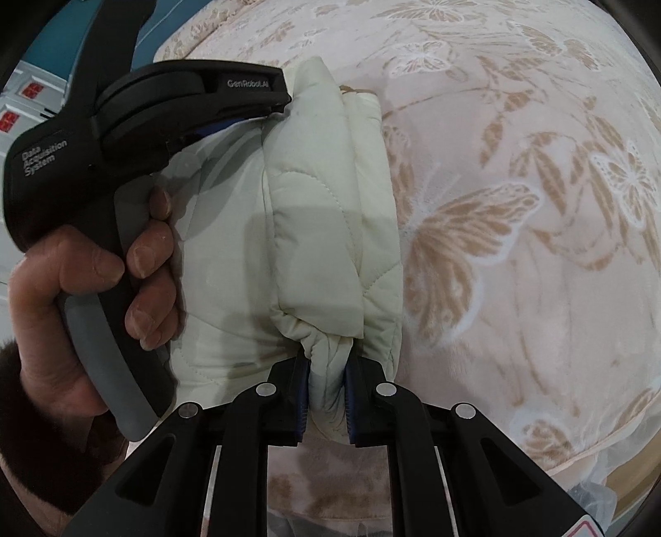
Query: What's the distance to point <328, 389> from the camera position? [inches]
Result: Around 3.8 in
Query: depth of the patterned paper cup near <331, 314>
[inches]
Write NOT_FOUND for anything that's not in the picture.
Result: NOT_FOUND
Query: Which is nearer to the camera, would you say: point <254, 481> or point <542, 226>?
Result: Point <254, 481>
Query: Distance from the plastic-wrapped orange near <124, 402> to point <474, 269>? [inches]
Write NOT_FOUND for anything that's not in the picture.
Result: NOT_FOUND
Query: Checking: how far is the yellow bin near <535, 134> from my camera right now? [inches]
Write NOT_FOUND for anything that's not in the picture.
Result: NOT_FOUND
